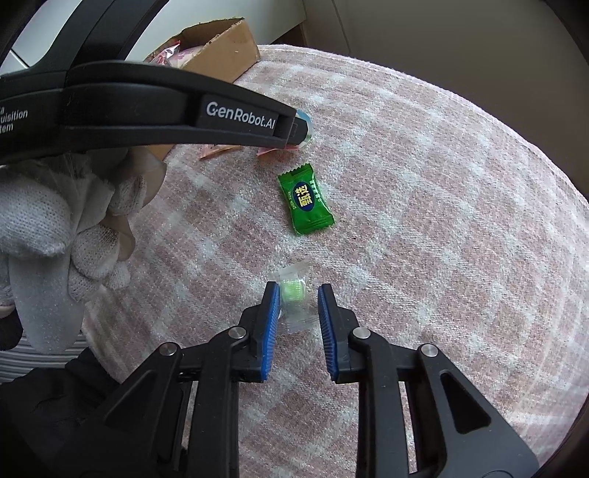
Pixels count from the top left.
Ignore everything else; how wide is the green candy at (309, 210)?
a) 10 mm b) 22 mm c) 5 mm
b
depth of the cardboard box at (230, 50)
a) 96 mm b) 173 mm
b
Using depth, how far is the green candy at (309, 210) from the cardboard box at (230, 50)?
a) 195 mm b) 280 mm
a
